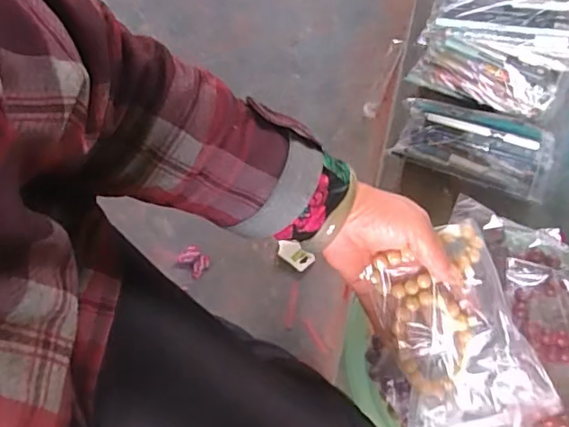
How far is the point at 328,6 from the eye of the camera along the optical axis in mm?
898

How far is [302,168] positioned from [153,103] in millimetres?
118

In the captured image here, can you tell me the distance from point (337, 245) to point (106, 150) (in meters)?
0.188

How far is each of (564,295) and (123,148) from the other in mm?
401

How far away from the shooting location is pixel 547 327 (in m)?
0.500

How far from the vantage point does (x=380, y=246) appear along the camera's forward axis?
0.447 meters

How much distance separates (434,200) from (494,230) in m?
0.107

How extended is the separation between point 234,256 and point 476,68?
1.323ft

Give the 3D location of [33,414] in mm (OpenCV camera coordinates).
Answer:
(-93, 74, 213)

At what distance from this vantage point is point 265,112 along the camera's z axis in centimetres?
39.1

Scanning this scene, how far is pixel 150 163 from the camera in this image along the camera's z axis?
1.149 ft

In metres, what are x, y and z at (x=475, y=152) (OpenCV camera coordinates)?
(0.210, -0.069, 0.615)

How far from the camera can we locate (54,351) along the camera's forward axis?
0.743ft

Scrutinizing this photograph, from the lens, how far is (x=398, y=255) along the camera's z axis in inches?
17.48

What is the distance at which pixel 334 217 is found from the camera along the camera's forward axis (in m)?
0.418

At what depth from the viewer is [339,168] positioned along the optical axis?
16.51 inches

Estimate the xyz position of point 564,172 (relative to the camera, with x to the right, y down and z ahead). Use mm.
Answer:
(322, -50, 646)

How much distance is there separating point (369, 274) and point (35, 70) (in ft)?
1.002
